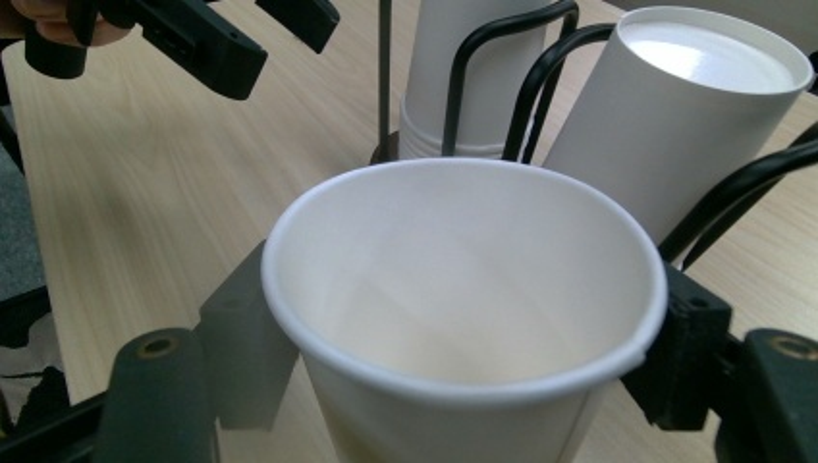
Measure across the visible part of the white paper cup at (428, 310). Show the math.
True size ≈ 5.7 cm
Endpoints: (272, 310), (664, 310)
Size in pixels = 664 − 272 = 392 px
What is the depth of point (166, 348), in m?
0.06
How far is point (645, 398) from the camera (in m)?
0.07
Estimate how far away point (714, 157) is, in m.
0.12
